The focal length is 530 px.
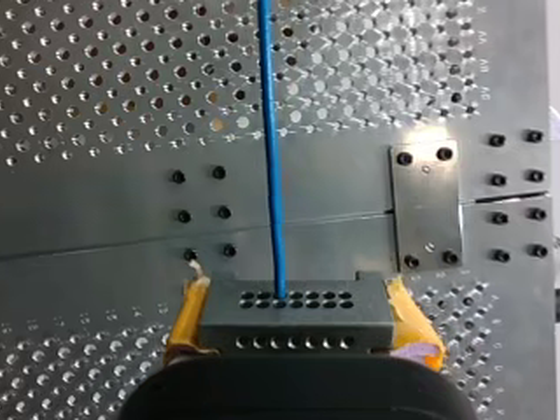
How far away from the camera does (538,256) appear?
41.3 cm

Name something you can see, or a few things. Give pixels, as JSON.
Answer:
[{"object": "connector", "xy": [294, 319]}]

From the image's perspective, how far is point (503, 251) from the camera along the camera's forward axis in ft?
1.35

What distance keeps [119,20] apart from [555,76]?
1.103ft

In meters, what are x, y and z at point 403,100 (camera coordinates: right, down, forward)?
(0.092, -0.082, 0.395)

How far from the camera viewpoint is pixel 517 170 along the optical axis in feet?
1.33

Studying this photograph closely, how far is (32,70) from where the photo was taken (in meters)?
0.38

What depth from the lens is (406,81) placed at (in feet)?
1.28

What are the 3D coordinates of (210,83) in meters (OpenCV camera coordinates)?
(-0.050, -0.092, 0.385)

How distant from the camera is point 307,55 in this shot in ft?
1.26

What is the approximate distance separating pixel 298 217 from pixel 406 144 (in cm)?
9.9

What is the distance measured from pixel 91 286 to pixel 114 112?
13.2 cm

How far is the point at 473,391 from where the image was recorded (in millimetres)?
430

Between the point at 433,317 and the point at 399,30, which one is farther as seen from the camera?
the point at 433,317

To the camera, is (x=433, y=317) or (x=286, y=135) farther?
(x=433, y=317)

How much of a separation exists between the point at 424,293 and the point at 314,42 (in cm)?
21.0

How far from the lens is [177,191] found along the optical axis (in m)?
0.40
